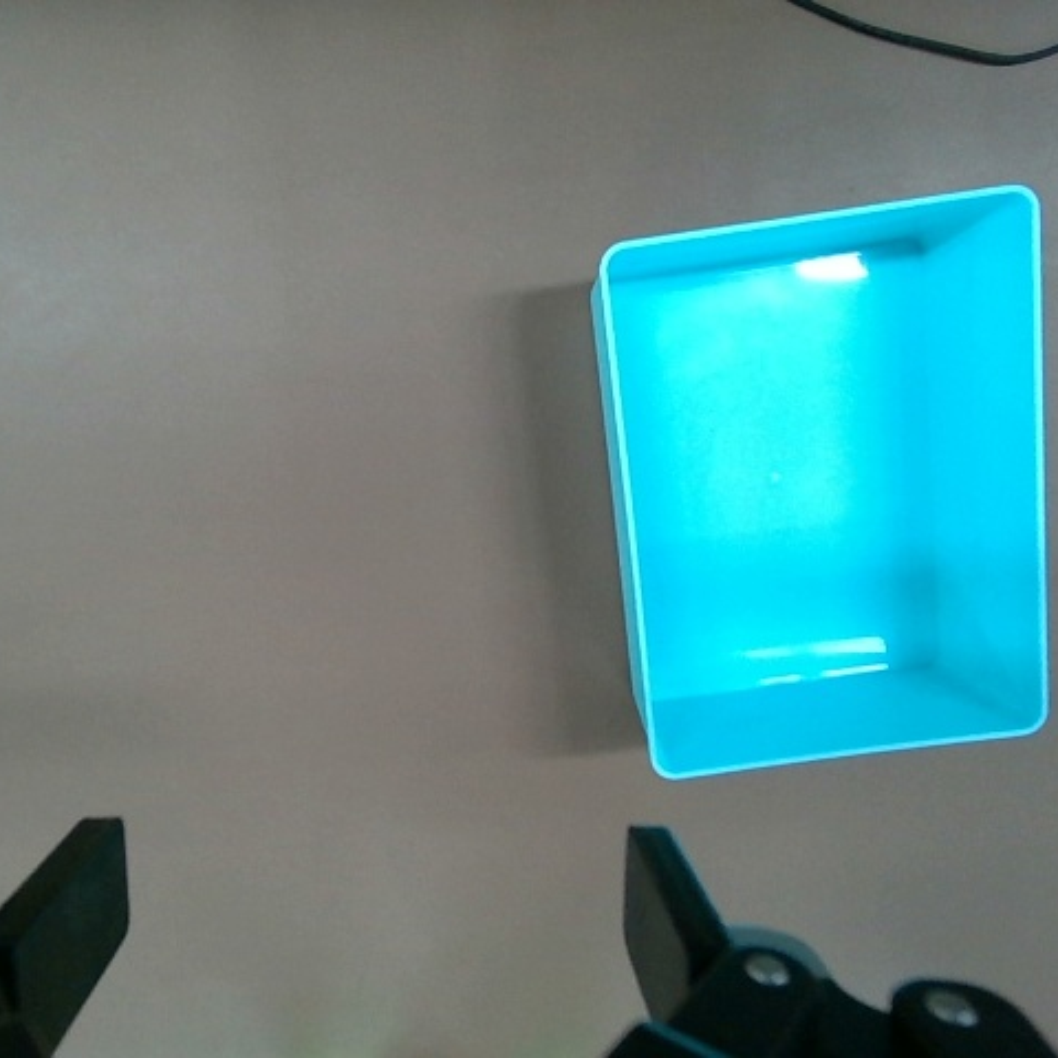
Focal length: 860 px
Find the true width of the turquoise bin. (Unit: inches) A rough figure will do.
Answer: 10
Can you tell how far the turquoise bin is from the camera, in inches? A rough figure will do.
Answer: 23
